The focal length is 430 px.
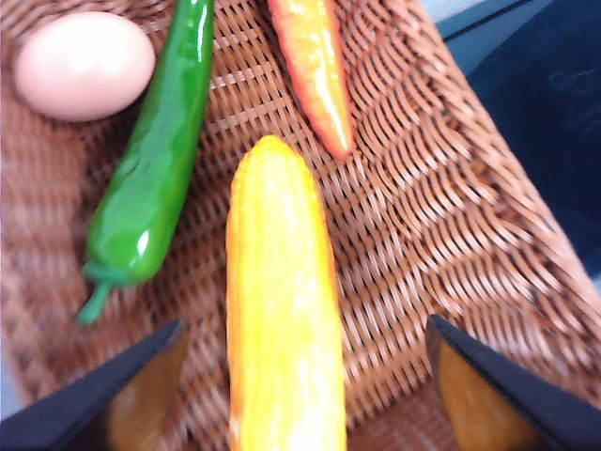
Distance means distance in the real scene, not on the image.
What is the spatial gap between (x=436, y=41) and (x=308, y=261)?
11.1 centimetres

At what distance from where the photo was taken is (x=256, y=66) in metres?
0.235

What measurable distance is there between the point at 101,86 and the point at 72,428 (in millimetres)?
169

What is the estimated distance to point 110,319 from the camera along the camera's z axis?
6.96 inches

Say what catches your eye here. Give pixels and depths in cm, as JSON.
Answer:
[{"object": "corn", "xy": [283, 311], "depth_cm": 16.2}]

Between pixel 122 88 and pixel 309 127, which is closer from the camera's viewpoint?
pixel 122 88

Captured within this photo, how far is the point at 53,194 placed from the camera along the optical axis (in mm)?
183

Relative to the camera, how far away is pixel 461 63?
0.252m

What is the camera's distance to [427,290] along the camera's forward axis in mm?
212

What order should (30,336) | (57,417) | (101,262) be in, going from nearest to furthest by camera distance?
(57,417) < (30,336) < (101,262)

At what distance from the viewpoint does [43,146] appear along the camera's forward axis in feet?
0.625

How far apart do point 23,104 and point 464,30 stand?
239 millimetres

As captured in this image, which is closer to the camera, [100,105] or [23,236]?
[23,236]

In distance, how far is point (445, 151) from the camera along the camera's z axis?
0.189 m

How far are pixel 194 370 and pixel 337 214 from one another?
0.334 feet

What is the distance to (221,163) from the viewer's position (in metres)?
0.221

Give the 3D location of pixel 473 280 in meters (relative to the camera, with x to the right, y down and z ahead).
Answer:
(0.075, 0.025, 0.193)

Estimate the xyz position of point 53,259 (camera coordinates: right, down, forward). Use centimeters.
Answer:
(-9.8, 1.3, 16.6)
